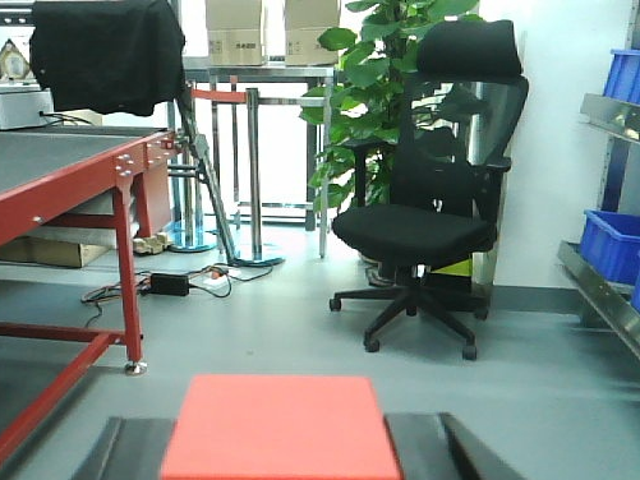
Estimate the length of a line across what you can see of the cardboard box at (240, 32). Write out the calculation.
Real span ≈ 26.4 cm
Opposite edges: (208, 32), (263, 32)
Span in pixels = 263 - 208 = 55 px
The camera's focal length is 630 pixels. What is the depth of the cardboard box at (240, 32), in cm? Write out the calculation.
Distance = focal length · real span / span in pixels = 630 · 26.4 / 55 = 302.4 cm
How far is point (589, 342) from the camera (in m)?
2.44
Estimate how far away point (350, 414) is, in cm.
10.0
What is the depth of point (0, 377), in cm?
214.3
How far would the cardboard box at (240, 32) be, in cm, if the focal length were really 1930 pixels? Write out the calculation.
Distance = focal length · real span / span in pixels = 1930 · 26.4 / 55 = 926.4 cm
